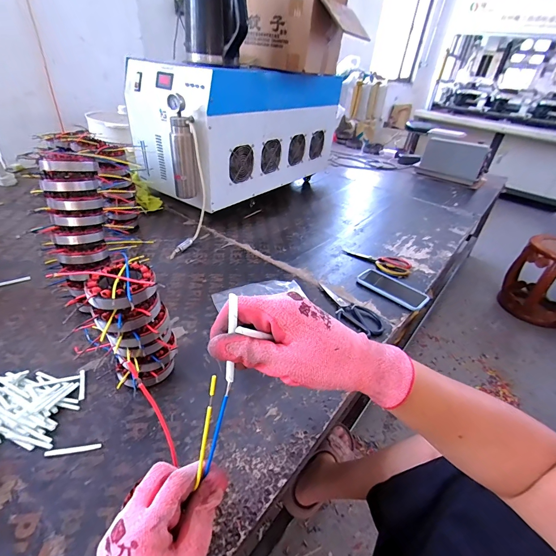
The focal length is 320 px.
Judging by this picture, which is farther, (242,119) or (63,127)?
(63,127)

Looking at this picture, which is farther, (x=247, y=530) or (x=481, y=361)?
(x=481, y=361)

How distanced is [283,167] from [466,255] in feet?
4.637

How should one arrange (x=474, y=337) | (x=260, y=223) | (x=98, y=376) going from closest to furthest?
(x=98, y=376)
(x=260, y=223)
(x=474, y=337)

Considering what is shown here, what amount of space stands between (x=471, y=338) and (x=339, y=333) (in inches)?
59.51

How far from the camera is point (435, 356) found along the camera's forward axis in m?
1.372

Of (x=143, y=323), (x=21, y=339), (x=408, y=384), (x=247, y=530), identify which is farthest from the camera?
(x=21, y=339)

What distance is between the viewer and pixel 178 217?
101.0 cm

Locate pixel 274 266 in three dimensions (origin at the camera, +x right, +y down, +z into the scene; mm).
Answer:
(-9, -32, 845)

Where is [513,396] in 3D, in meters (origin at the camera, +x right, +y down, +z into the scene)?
(0.913, 0.460, 1.221)

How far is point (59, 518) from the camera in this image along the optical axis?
0.359 meters

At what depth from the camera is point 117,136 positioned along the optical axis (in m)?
1.116

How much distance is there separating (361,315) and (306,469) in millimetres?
400

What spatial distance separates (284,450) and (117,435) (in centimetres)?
23.5

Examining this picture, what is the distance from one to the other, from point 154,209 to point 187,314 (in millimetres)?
537

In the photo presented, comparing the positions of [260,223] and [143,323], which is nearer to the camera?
[143,323]

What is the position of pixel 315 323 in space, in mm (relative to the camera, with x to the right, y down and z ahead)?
(28, 33, 232)

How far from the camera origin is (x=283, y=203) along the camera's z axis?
1.245m

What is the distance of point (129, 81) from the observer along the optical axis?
3.159 feet

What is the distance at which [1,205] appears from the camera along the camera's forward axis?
0.992 meters

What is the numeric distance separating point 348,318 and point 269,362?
484mm

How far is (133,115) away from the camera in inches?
39.60

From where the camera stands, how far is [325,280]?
81.2 cm
